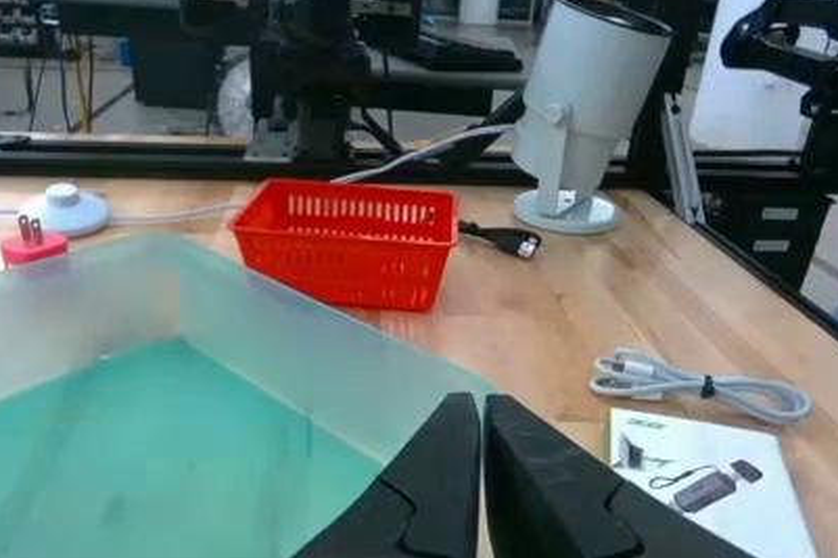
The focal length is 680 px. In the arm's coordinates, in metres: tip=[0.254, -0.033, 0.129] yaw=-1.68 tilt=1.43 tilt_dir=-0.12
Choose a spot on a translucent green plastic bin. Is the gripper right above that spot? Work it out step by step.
Translucent green plastic bin: at (109, 404)
Spot straight below the gripper: below the image
Gap right in the image: about -0.166 m
Gap up in the image: about 0.205 m
Image right, in the arm's axes = (cos(yaw), sin(yaw)) = (cos(-1.68), sin(-1.68)) = (-0.109, -0.994)
Image up, in the arm's axes = (-sin(yaw), cos(yaw)) = (0.994, -0.109)
Move = gap right * image right + gap up * image up = -0.166 * (-0.109, -0.994) + 0.205 * (0.994, -0.109) = (0.222, 0.143) m
Target = tip + move = (0.254, -0.033) + (0.222, 0.143) = (0.476, 0.110) m
Length of the move = sqrt(0.222^2 + 0.143^2) = 0.264 m
Lined up (within 0.02 m)? 0.264 >= 0.02, so no
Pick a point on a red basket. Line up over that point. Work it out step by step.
Red basket: at (352, 243)
Spot straight below the gripper: below the image
Gap right in the image: about -0.049 m
Gap up in the image: about 0.326 m
Image right, in the arm's axes = (cos(yaw), sin(yaw)) = (cos(-1.68), sin(-1.68)) = (-0.109, -0.994)
Image up, in the arm's axes = (-sin(yaw), cos(yaw)) = (0.994, -0.109)
Move = gap right * image right + gap up * image up = -0.049 * (-0.109, -0.994) + 0.326 * (0.994, -0.109) = (0.329, 0.013) m
Target = tip + move = (0.254, -0.033) + (0.329, 0.013) = (0.583, -0.020) m
Length of the move = sqrt(0.329^2 + 0.013^2) = 0.329 m
Lined up before the move (within 0.02 m)? 0.329 >= 0.02, so no
